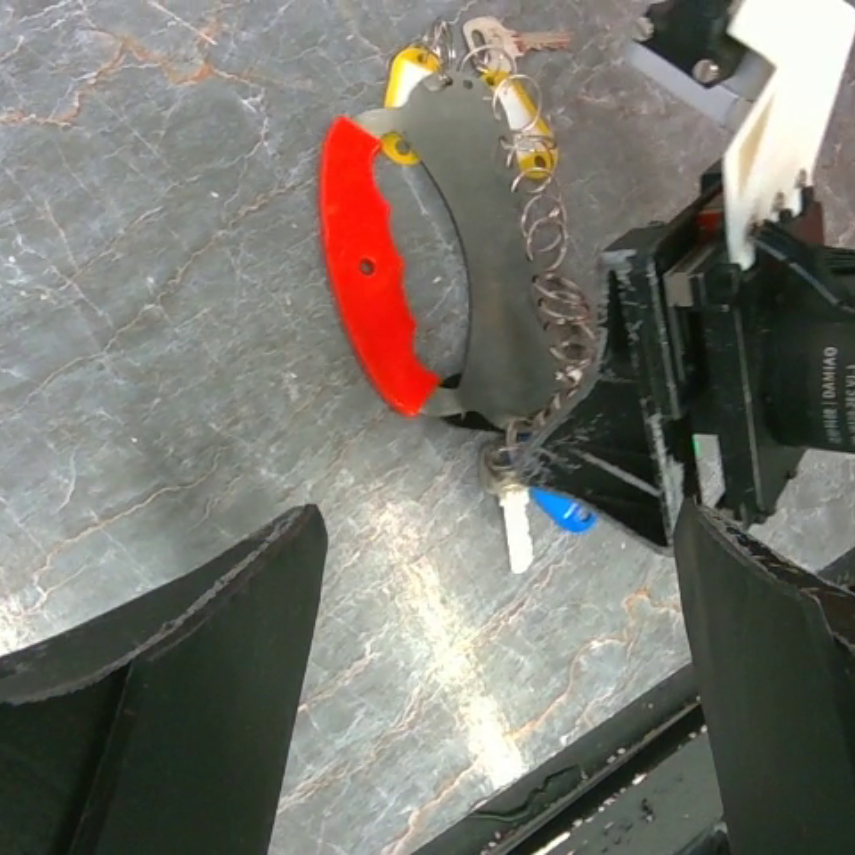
Q1. How far laterally do the gripper fingers have to travel to be aligned with the red grip at pixel (362, 259)? Report lengths in centimetres.
A1. Left 5.4 cm

Q2. How far forward along the gripper's axis does the red grip at pixel (362, 259) sit relative to the gripper's fingertips? Report lengths in centimetres.
A2. Roughly 15.8 cm

